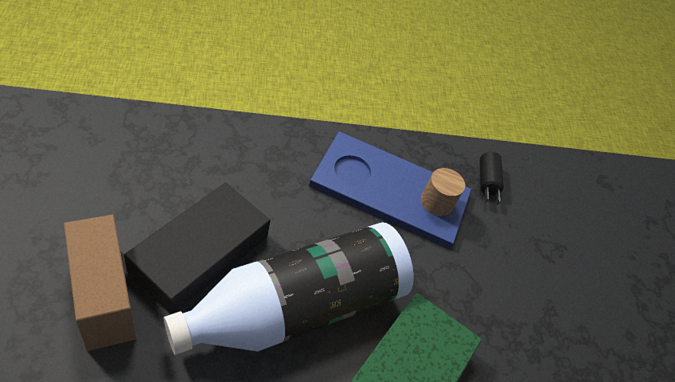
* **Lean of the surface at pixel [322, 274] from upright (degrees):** 77
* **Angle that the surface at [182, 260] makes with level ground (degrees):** 0
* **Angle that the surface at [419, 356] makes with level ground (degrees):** 0
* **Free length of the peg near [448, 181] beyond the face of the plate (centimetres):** 3.5
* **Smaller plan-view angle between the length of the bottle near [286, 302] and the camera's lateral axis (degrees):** 26
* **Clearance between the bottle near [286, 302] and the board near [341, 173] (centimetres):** 4.4
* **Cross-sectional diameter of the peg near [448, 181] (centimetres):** 3.5
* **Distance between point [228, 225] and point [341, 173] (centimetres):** 14.6
